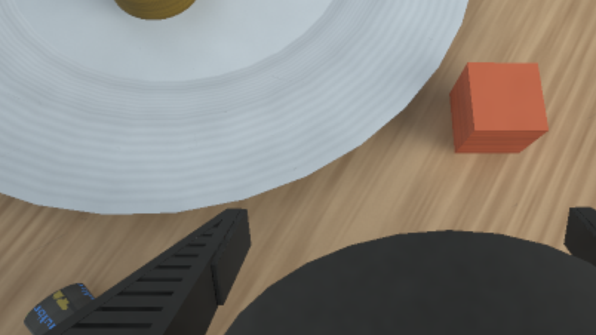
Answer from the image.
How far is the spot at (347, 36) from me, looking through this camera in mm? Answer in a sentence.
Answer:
The camera sees the spot at (347, 36) at a depth of 179 millimeters.
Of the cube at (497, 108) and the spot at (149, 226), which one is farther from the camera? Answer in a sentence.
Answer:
Of the two, the spot at (149, 226) and the cube at (497, 108), the farther is the spot at (149, 226).
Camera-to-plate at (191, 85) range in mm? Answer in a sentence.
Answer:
Along the camera's viewing axis, the plate at (191, 85) is 182 millimeters out.
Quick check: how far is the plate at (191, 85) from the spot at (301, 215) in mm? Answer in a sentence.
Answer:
The estimated distance from the spot at (301, 215) to the plate at (191, 85) is 67 millimeters.
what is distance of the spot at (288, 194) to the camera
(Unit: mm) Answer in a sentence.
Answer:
Seen from the camera, the spot at (288, 194) lies at a depth of 172 millimeters.
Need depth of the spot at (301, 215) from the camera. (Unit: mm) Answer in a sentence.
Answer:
The z-distance from the camera to the spot at (301, 215) is 170 millimeters.
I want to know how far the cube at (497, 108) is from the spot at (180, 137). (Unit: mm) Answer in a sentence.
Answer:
The vector from the cube at (497, 108) to the spot at (180, 137) has a length of 115 millimeters.
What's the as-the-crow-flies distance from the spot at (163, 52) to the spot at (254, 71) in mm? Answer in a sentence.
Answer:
The spot at (163, 52) and the spot at (254, 71) sit about 38 millimeters from each other.
